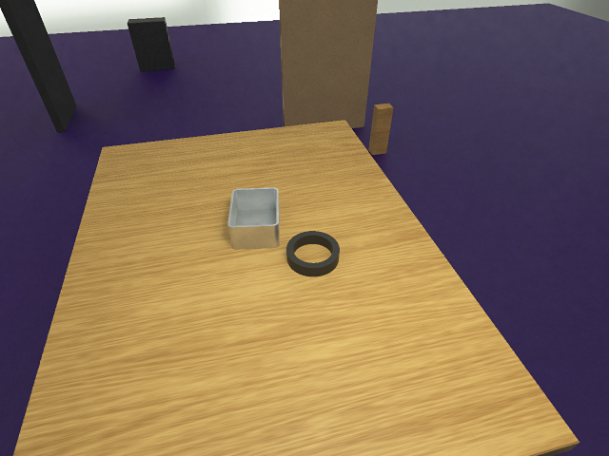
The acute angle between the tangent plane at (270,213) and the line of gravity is 87 deg.
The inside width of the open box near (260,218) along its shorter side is 0.09 m.
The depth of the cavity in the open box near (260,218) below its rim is 0.05 m.
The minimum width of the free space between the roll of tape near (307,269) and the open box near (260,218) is 0.02 m.
